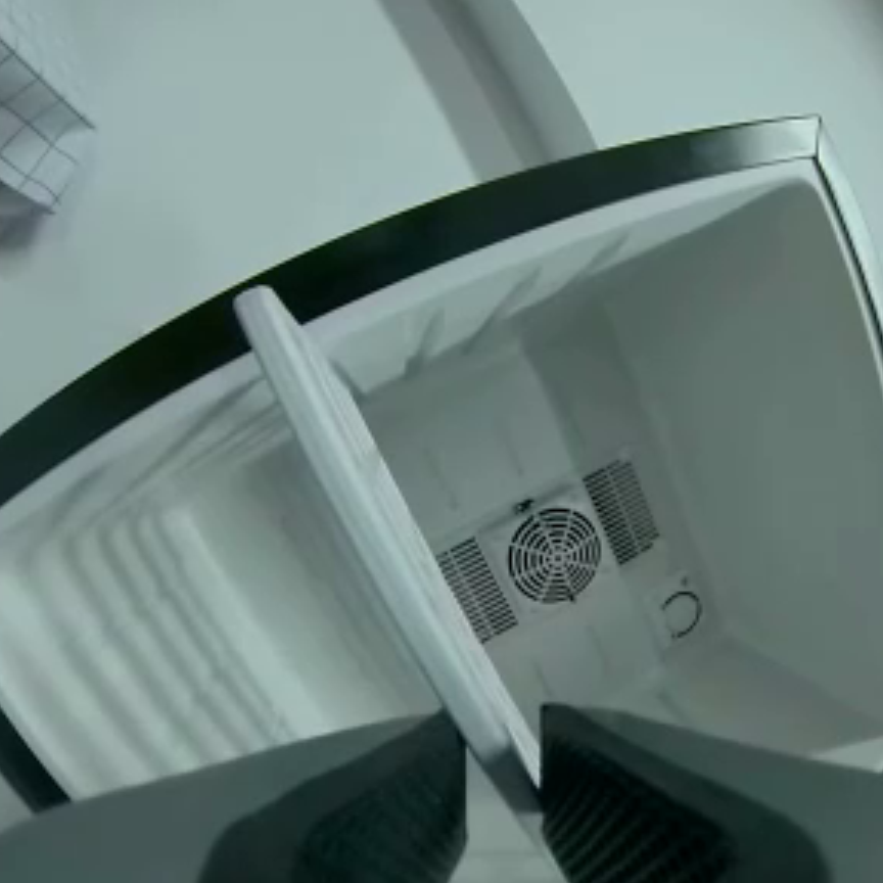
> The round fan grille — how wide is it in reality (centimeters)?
7.9
